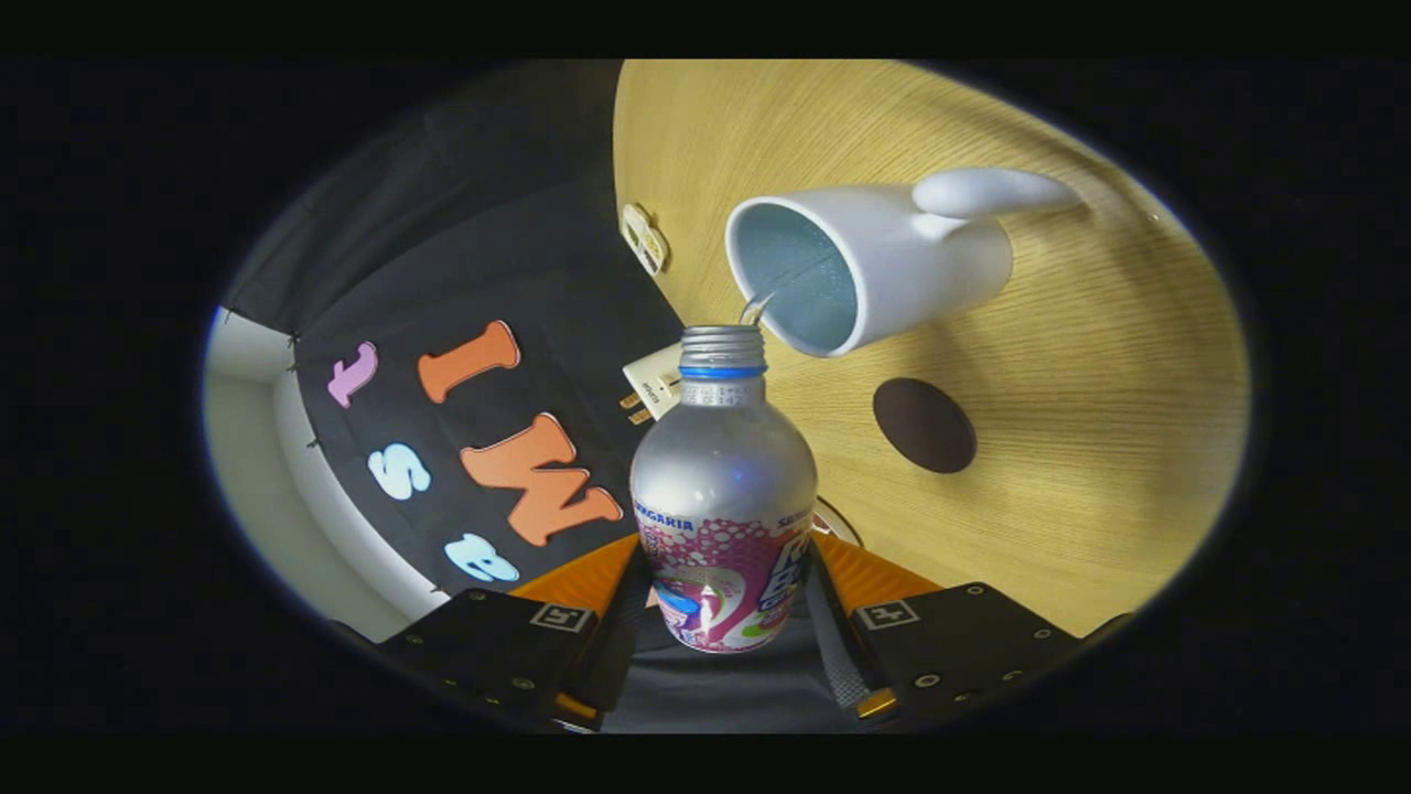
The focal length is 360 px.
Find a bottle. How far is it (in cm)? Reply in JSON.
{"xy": [722, 461], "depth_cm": 9.7}
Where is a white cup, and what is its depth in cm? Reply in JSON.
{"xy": [904, 244], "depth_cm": 7.0}
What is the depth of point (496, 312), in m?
0.603
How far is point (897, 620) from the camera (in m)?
0.064
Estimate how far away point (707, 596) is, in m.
0.107
